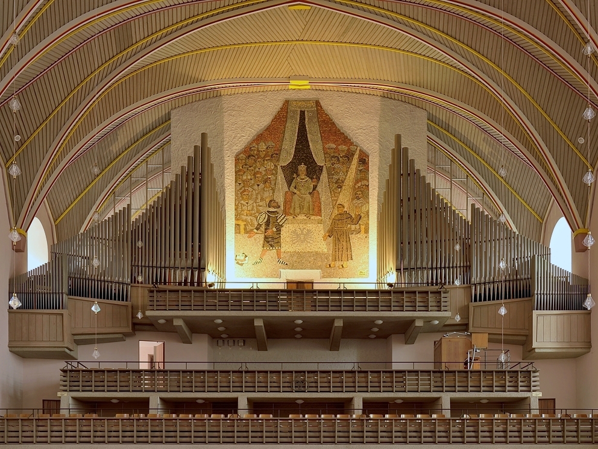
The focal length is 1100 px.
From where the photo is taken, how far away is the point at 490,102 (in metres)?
40.0

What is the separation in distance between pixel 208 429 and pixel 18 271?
33.0 feet

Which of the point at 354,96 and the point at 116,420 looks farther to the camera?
the point at 354,96

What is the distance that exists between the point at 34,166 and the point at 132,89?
470 cm

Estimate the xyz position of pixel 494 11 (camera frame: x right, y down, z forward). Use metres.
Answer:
(5.73, -6.25, 32.34)

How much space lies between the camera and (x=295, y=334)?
129 ft

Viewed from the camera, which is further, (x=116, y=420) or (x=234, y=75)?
(x=234, y=75)

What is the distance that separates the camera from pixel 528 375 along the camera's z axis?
34.9 meters

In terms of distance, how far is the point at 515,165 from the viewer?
44558mm

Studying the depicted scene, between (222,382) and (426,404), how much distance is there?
23.1ft

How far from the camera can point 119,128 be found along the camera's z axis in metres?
43.5

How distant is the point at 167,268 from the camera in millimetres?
37534

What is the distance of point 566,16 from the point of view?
3156 centimetres

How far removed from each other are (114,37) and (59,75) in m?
2.32

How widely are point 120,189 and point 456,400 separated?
2042 cm

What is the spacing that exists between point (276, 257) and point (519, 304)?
8.81m

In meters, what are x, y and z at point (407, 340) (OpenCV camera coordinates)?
(3.79, 4.02, 38.28)

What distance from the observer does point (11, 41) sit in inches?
1014

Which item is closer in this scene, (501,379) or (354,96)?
(501,379)

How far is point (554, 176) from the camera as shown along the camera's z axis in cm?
3753

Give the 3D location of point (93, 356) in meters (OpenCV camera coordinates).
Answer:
(-6.85, 4.40, 36.75)
